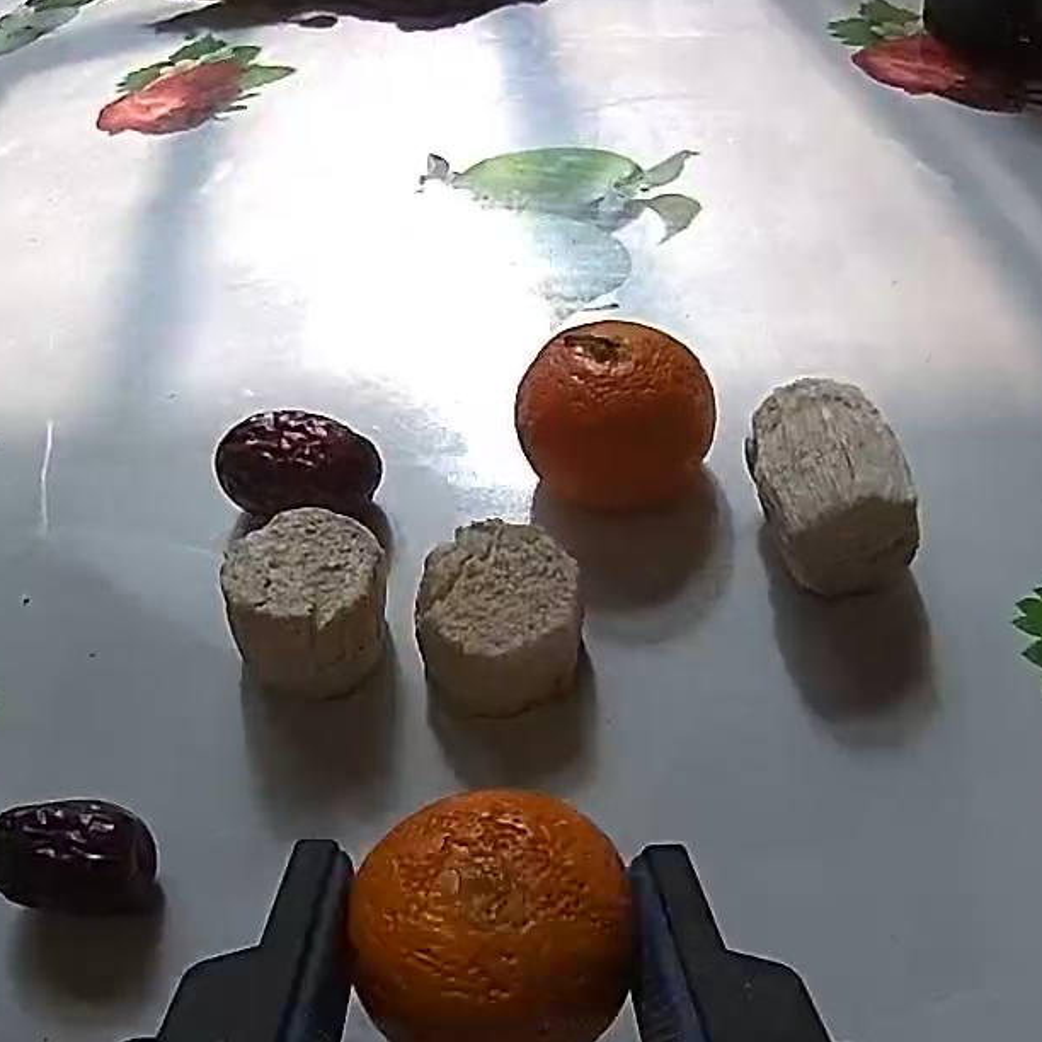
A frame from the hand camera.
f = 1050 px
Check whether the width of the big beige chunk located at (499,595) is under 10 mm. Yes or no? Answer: no
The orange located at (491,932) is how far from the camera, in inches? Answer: 4.1 in, roughly.
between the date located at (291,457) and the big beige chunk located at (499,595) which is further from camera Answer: The date, I'd say.
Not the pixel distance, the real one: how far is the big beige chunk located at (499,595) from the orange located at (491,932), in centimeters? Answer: approx 6.7 cm
